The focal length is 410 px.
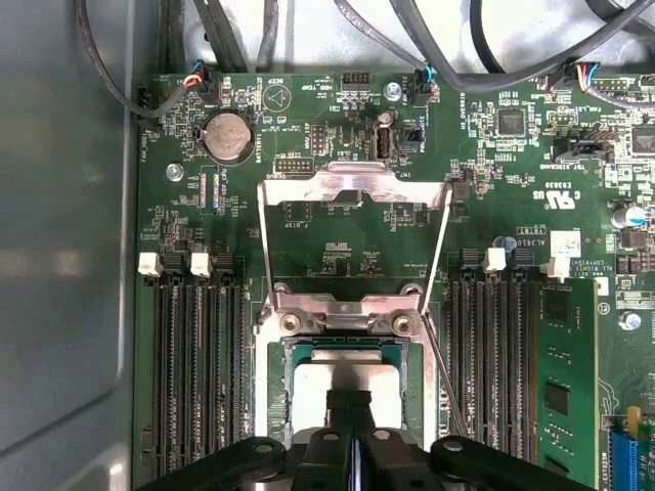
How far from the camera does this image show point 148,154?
0.581 ft

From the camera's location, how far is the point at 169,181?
0.579ft

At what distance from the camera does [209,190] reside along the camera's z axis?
0.578ft

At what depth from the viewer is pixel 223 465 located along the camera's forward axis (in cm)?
9.6

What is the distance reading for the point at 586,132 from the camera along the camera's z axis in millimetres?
175

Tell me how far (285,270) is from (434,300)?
0.212 ft

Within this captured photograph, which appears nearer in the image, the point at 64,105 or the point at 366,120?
the point at 64,105

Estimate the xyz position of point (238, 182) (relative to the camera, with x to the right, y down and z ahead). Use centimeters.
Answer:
(-3.7, -2.9, 17.6)

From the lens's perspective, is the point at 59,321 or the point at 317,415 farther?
the point at 317,415

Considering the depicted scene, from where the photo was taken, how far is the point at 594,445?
0.137 m

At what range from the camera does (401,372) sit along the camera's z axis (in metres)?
0.166

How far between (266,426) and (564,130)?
181 millimetres

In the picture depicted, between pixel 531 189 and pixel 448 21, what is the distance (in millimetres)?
89

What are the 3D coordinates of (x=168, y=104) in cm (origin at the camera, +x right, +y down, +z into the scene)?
(-6.3, -5.8, 16.2)

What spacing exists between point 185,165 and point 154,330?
0.072 metres

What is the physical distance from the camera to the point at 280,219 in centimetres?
17.5

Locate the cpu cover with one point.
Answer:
(353, 189)
